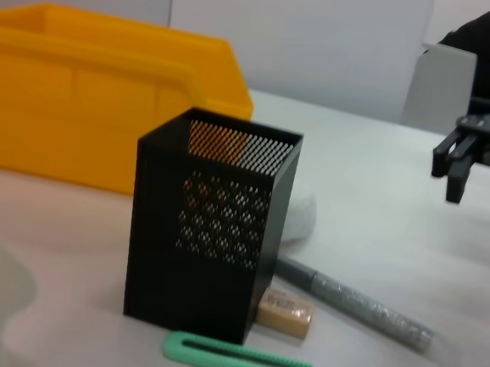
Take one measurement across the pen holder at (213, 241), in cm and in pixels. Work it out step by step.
Actual size ≈ 12.9 cm
Opposite edges: (179, 330), (225, 117)
Size in the image = sqrt((225 - 179)^2 + (330 - 117)^2) = 218 px
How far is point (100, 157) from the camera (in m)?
0.413
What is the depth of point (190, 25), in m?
0.842
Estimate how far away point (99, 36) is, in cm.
50.2
